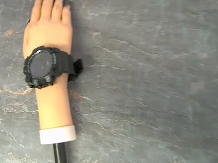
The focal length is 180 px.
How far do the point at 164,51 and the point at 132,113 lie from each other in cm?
9.8

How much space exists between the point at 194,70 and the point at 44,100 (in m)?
0.21

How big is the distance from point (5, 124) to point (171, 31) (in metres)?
0.29

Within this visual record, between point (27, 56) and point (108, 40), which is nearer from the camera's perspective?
point (27, 56)

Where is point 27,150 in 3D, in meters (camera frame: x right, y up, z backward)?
(-0.119, -0.098, -0.253)

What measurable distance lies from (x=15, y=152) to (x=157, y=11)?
299mm

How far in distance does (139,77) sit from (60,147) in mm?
147

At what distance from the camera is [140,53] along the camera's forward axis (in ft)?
1.00

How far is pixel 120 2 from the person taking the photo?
324 mm

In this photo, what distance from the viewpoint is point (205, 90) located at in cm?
29.6

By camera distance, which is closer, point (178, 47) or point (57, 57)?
point (57, 57)

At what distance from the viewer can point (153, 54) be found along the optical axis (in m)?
0.30

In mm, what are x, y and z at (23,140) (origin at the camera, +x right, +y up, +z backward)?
(-128, -85, -256)

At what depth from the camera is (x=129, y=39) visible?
30.8 centimetres

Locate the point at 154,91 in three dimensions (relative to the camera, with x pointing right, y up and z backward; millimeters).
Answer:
(58, -13, -290)

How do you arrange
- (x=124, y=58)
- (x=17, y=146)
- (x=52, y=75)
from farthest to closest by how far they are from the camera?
(x=124, y=58) → (x=17, y=146) → (x=52, y=75)

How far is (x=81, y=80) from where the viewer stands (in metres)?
0.29

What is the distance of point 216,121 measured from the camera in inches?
11.27

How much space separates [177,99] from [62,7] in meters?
0.21

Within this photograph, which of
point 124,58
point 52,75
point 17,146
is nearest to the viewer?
point 52,75

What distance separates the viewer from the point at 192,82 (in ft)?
0.97

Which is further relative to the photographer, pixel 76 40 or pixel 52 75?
pixel 76 40

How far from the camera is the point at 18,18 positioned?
0.31 meters
